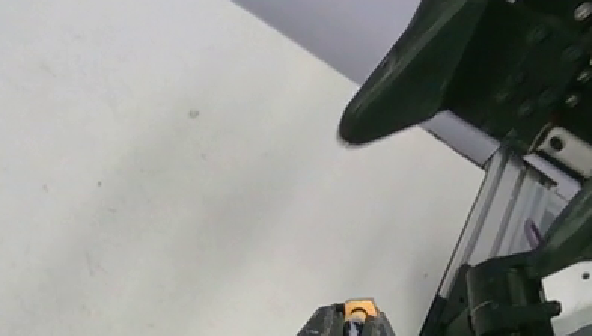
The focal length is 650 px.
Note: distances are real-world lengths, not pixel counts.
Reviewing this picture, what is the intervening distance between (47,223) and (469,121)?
443mm

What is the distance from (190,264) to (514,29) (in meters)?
0.436

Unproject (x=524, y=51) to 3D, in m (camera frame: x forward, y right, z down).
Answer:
(0.239, 0.085, -0.043)

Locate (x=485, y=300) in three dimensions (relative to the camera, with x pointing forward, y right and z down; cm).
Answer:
(54.5, 16.6, 11.5)

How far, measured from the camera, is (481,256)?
2.400 feet

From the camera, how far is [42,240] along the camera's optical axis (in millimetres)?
581

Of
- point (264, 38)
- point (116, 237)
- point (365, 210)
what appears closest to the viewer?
point (116, 237)

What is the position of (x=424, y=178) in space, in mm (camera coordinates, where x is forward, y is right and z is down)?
(772, 154, 13)

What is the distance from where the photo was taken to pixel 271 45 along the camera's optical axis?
816 millimetres

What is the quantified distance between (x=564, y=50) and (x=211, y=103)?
0.536 metres

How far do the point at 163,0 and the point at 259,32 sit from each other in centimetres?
11.4

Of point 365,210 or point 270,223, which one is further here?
point 365,210

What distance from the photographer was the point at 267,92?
0.769 metres

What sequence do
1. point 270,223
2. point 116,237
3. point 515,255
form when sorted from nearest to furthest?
1. point 515,255
2. point 116,237
3. point 270,223

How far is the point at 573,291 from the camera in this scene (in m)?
0.508

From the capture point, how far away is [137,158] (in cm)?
66.0

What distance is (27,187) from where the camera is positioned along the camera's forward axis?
23.88 inches

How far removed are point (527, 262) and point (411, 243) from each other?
7.41 inches

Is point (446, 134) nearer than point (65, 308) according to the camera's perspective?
No

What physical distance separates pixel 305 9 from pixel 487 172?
309 mm

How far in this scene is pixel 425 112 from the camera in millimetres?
240

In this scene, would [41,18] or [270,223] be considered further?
[41,18]

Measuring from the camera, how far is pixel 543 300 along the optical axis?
520 millimetres
